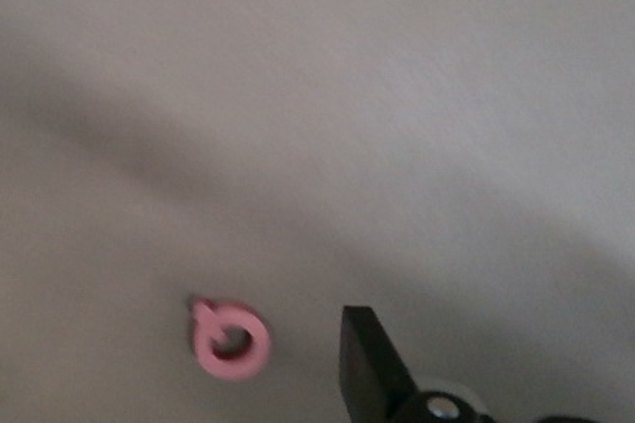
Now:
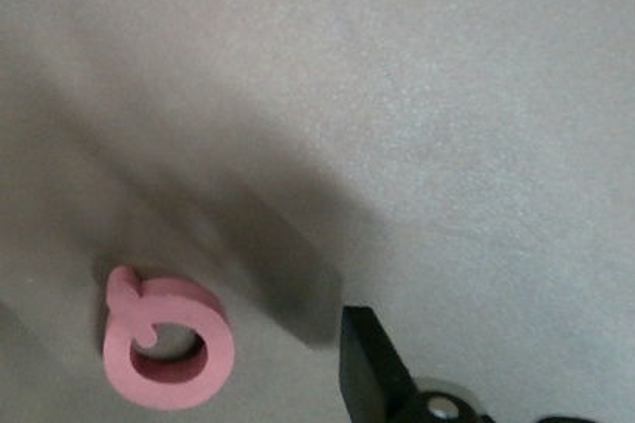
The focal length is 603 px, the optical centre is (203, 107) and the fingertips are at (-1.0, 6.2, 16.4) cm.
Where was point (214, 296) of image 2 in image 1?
[252, 306]
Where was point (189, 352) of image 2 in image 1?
[245, 341]
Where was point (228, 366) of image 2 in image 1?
[267, 344]
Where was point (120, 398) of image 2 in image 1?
[211, 377]
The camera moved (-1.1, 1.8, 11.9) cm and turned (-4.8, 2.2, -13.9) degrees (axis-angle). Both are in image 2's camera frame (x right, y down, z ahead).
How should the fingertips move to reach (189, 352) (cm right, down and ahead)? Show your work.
In image 1: (245, 341)
Lens distortion: small
Without the rotation = (245, 341) rotated by (4.8, -2.2, 13.9) degrees = (171, 285)
Parallax in y = 285 − 352 = -67 px
Pixels from centre = 285 − 107 = 178 px
Depth = (focal length × move down − pixels from centre × move ahead) / parallax = (603 × 1.8 − 178 × 11.9) / (-67) = (1085.4 − 2118.2) / (-67) = -1032.8 / (-67) = 15.4 cm
Right of the camera = (x − centre x) × depth / focal length = (189 − 203) × 15.4 / 603 = -0.4 cm
Down from the camera = (y − centre y) × depth / focal length = (352 − 107) × 15.4 / 603 = 6.3 cm
Offset = (right, down, depth) − fingertips = (-0.4, 6.3, 15.4) − (-1.0, 6.2, 16.4) = (0.6, 0.1, -1.0) cm
Between the fingers? yes
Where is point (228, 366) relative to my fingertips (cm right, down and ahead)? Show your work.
In image 1: (267, 344)
Lens distortion: small
Without the rotation = (267, 344) rotated by (4.8, -2.2, 13.9) degrees = (191, 293)
Parallax in y = 293 − 366 = -73 px
Pixels from centre = 293 − 107 = 186 px
Depth = (focal length × move down − pixels from centre × move ahead) / parallax = (603 × 1.8 − 186 × 11.9) / (-73) = (1085.4 − 2213.4) / (-73) = -1128 / (-73) = 15.5 cm
Right of the camera = (x − centre x) × depth / focal length = (228 − 203) × 15.5 / 603 = 0.6 cm
Down from the camera = (y − centre y) × depth / focal length = (366 − 107) × 15.5 / 603 = 6.7 cm
Offset = (right, down, depth) − fingertips = (0.6, 6.7, 15.5) − (-1.0, 6.2, 16.4) = (1.6, 0.5, -0.9) cm
Between the fingers? yes
